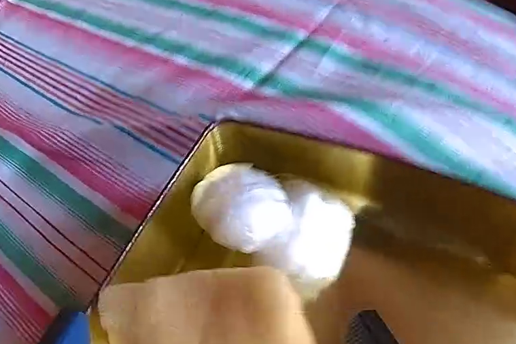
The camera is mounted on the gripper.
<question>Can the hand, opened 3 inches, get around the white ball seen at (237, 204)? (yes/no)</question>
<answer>Yes</answer>
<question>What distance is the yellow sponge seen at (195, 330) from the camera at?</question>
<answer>Approximately 5.2 inches.</answer>
